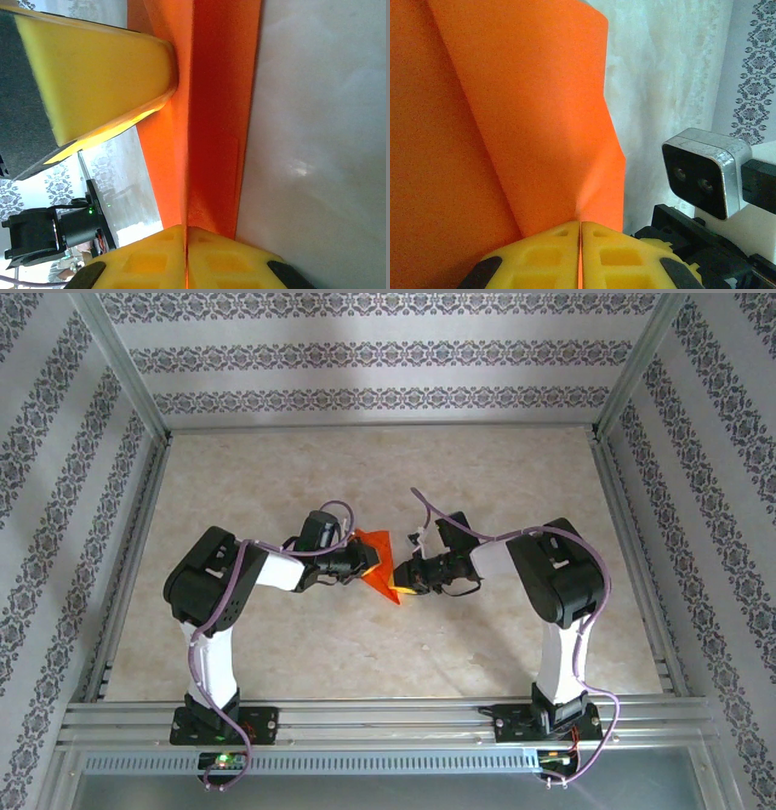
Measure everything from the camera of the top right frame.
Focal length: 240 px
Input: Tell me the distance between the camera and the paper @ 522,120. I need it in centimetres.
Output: The paper @ 522,120 sits about 6.9 centimeters away.
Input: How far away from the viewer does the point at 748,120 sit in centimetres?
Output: It's 55.8 centimeters away.
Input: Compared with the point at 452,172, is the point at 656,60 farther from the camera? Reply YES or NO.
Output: YES
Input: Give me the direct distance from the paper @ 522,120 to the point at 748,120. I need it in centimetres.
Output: Approximately 64.6 centimeters.
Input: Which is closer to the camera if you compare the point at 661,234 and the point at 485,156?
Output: Going with the point at 485,156.
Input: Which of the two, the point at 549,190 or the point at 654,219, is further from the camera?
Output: I think the point at 654,219.
